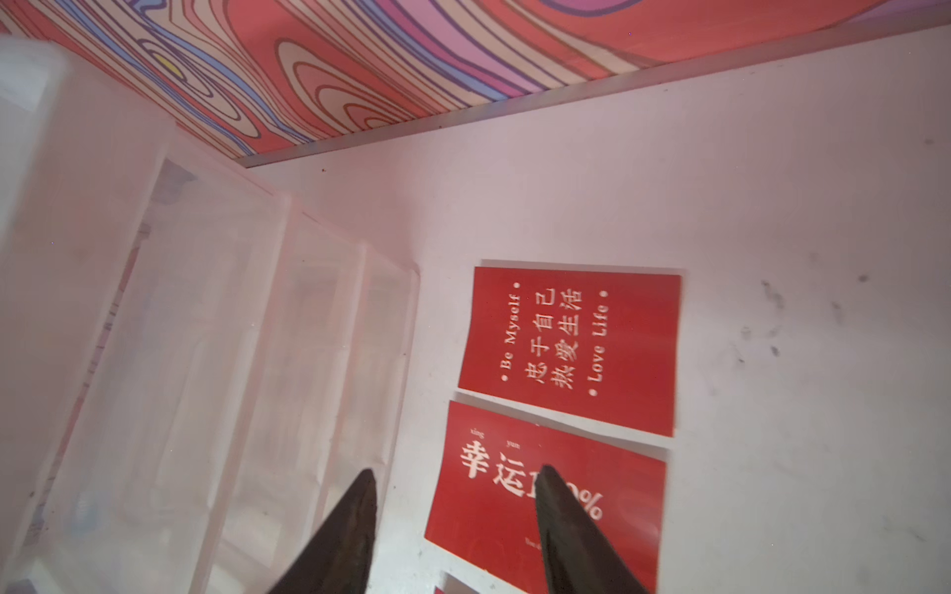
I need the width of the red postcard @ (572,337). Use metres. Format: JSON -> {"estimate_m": 0.095}
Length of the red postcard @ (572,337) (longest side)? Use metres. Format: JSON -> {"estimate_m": 0.145}
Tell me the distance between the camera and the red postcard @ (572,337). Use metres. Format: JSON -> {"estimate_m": 0.238}
